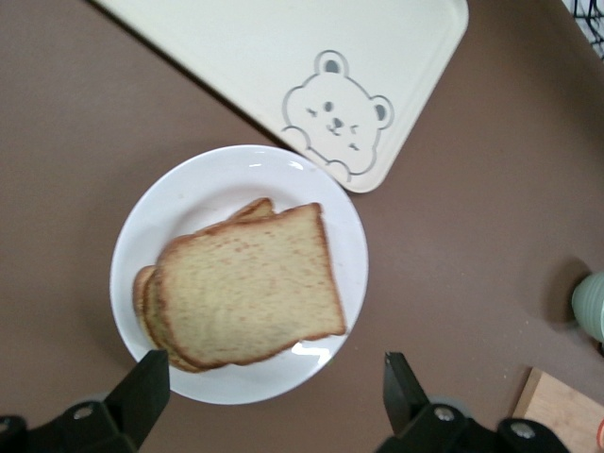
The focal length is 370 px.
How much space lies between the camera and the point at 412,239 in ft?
1.413

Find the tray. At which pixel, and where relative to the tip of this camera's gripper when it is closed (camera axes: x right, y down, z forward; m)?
(284,48), offset (-0.008, -0.230, 0.180)

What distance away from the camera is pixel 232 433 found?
0.360 metres

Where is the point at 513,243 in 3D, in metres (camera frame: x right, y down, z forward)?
(0.291, 0.022, 0.504)

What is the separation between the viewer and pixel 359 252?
366 mm

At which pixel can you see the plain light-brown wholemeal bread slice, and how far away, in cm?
(247, 288), 28.9 cm

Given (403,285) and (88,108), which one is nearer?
(88,108)

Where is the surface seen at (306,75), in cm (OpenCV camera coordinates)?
(0.2, -14.8, 35.5)

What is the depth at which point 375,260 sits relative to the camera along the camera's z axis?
0.411m

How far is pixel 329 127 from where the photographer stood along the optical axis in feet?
1.216

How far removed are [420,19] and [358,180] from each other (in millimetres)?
196

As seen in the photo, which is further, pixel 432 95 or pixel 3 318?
pixel 432 95

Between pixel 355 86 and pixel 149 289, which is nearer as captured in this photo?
pixel 149 289

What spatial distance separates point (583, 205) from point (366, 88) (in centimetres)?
42.6

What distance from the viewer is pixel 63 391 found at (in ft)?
0.965

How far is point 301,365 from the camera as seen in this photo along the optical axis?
35.2cm

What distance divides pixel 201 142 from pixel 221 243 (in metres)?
0.098

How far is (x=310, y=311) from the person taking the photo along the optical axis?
30.6cm

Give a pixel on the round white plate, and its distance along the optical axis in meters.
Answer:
(203,189), 0.307 meters

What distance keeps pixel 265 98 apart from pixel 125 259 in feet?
0.613
